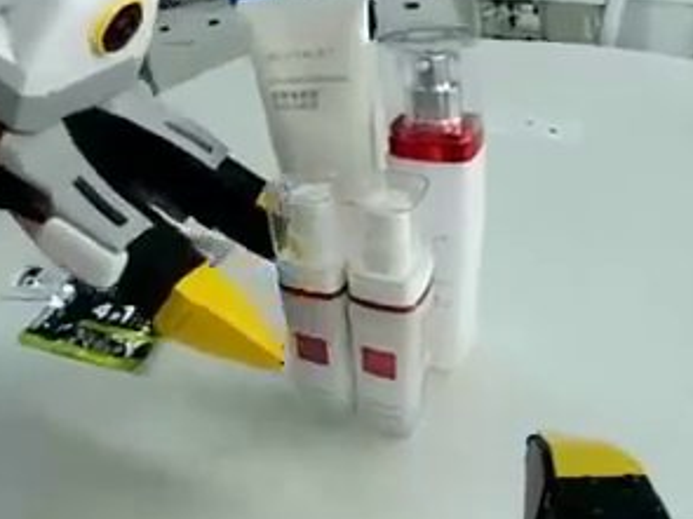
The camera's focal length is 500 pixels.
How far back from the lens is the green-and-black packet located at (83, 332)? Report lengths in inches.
The depth is 12 inches.
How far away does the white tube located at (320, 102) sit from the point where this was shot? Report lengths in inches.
The depth is 8 inches.
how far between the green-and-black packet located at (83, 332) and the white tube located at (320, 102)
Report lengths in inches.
Around 9 inches, point to point.
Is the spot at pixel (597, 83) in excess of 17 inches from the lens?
Yes
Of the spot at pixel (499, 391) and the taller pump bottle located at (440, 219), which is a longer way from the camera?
The spot at pixel (499, 391) sits farther back.
